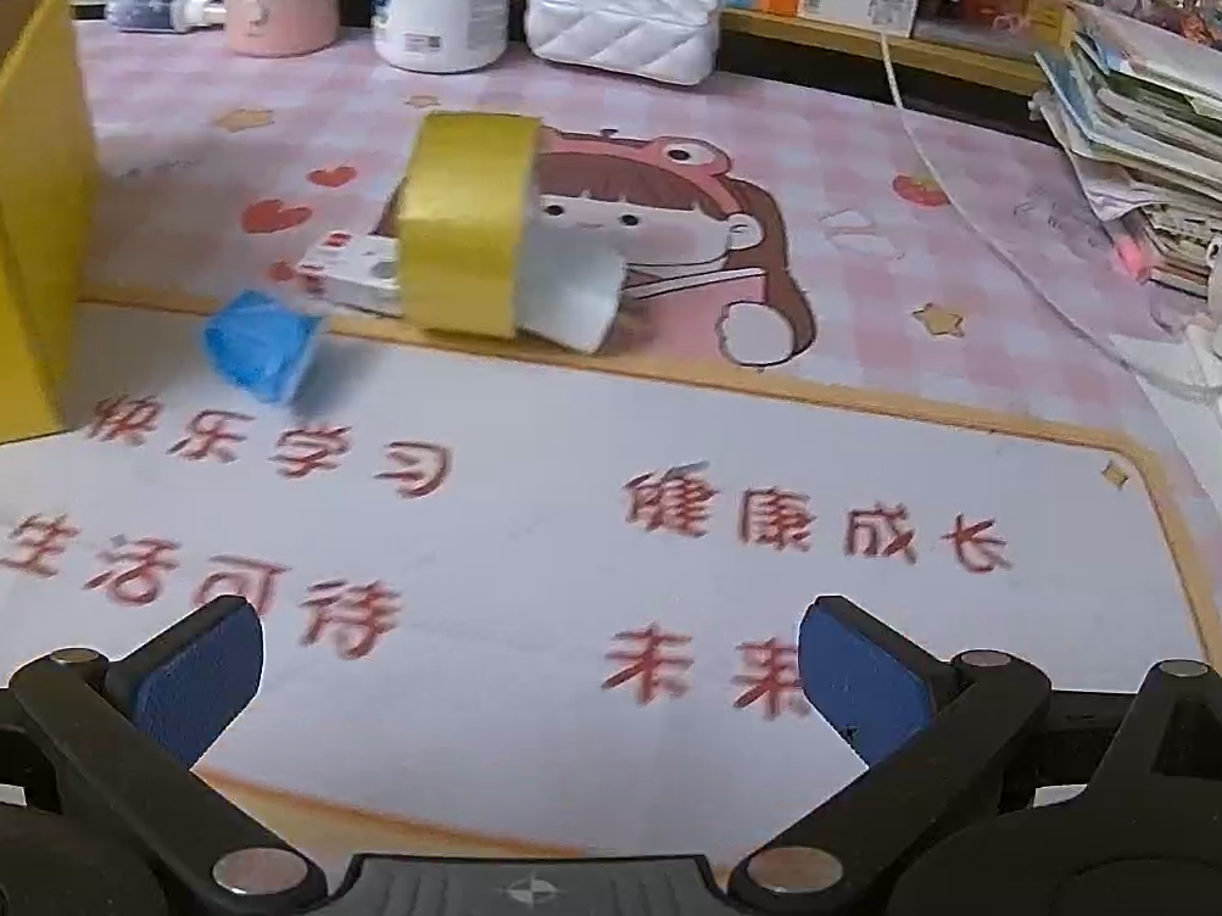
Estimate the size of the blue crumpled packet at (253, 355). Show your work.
Real size ≈ 3.7 cm
Opposite edges: (238, 390), (278, 299)
Size in the image = √((278 − 238)² + (390 − 299)²) = 99 px
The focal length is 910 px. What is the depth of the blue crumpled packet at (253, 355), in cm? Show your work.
Distance from the camera = focal length × real size ÷ size in the image = 910 × 3.7 ÷ 99 = 34.0 cm
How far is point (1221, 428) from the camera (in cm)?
34.1
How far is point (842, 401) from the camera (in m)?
0.34
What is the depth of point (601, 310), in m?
0.34
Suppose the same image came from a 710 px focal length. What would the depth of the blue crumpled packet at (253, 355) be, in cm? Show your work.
Distance from the camera = focal length × real size ÷ size in the image = 710 × 3.7 ÷ 99 = 26.5 cm
